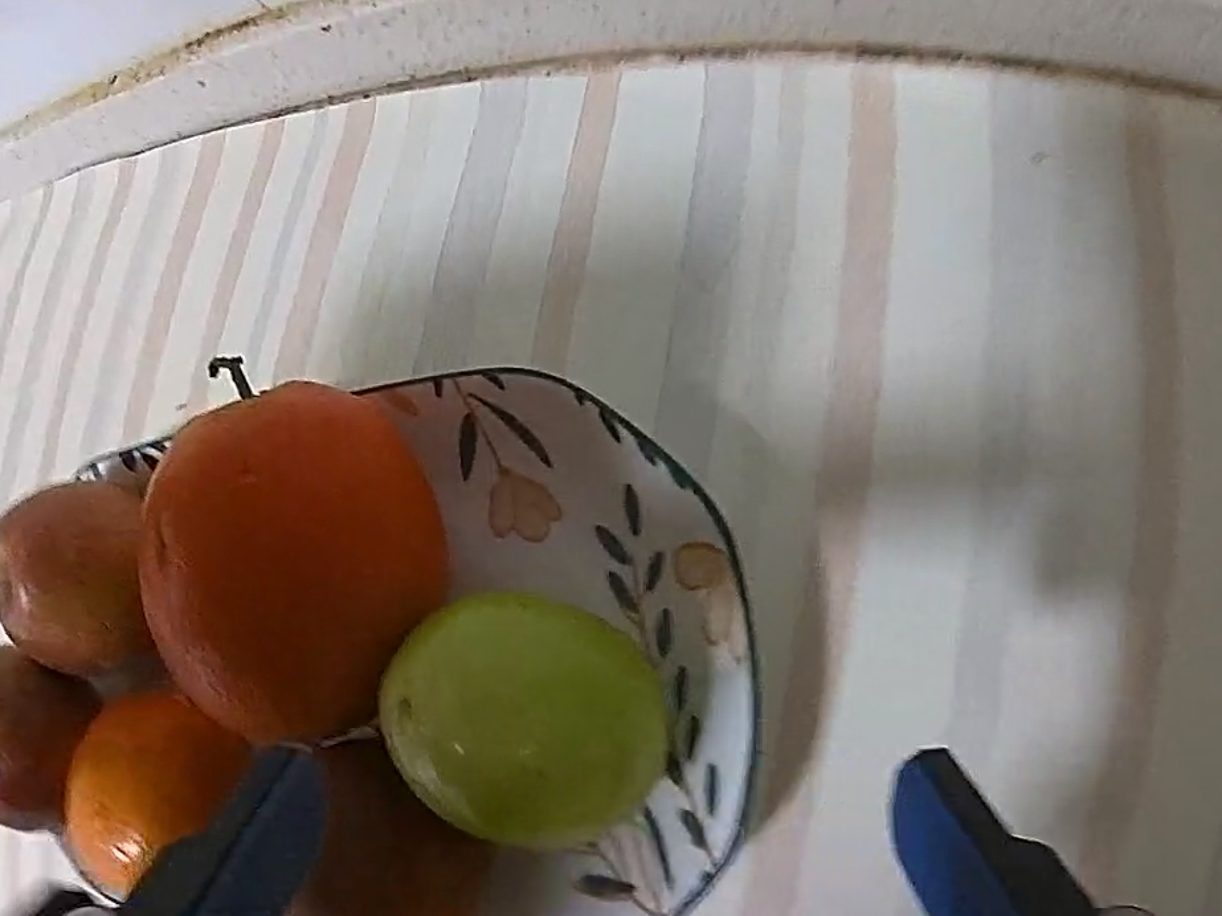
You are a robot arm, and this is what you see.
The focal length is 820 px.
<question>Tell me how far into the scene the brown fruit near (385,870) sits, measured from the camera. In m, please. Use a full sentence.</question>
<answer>From where the picture was taken, the brown fruit near (385,870) is about 0.166 metres away.</answer>
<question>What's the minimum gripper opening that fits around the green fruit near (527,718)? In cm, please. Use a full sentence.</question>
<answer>The green fruit near (527,718) has a width of 5.7 centimetres.</answer>
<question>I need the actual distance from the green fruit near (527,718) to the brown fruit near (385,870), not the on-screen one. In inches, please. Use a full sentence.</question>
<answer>Going straight from the green fruit near (527,718) to the brown fruit near (385,870) covers 2.2 inches.</answer>
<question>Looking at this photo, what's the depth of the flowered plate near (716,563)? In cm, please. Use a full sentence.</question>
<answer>The range from the camera to the flowered plate near (716,563) is 17.6 centimetres.</answer>
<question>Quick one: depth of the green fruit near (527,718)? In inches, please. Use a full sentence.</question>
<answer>The green fruit near (527,718) has a depth from the camera of 5.9 inches.</answer>
